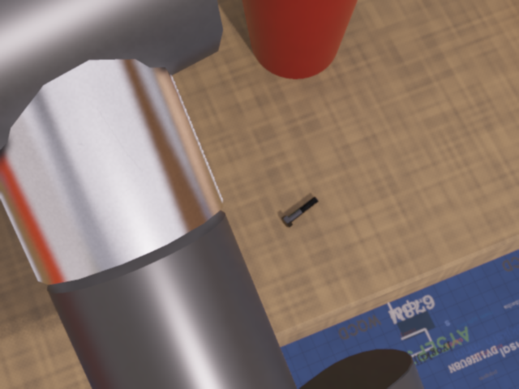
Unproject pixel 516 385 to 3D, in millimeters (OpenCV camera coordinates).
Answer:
(341, 254, 1219)

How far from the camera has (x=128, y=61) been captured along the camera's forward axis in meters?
0.22

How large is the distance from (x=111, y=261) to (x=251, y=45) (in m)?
0.32

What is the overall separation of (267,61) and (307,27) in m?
0.06

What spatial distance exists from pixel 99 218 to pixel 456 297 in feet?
3.59

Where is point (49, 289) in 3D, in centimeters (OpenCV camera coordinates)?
(-5.6, 2.5, 24.2)

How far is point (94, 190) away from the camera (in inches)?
8.67

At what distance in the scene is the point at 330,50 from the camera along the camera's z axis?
509mm

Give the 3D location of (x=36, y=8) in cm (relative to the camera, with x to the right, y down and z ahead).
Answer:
(-5.0, -4.2, 20.6)

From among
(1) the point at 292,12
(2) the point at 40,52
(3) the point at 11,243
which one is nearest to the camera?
(2) the point at 40,52

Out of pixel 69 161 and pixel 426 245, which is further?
pixel 426 245

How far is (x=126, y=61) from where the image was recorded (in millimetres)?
224

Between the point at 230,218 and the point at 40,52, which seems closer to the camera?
the point at 40,52

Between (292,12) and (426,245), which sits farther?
(426,245)

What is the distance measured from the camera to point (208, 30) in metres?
0.23

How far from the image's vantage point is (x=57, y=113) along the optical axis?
0.22 meters

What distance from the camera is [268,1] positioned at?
0.45 m

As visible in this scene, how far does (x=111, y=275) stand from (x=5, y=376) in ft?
0.87

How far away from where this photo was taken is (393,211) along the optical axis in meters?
0.50

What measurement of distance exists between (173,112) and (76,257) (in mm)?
44

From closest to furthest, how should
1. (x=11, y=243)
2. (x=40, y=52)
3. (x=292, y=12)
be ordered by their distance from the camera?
(x=40, y=52), (x=292, y=12), (x=11, y=243)

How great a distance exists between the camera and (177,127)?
0.23m

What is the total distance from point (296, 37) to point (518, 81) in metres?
0.14
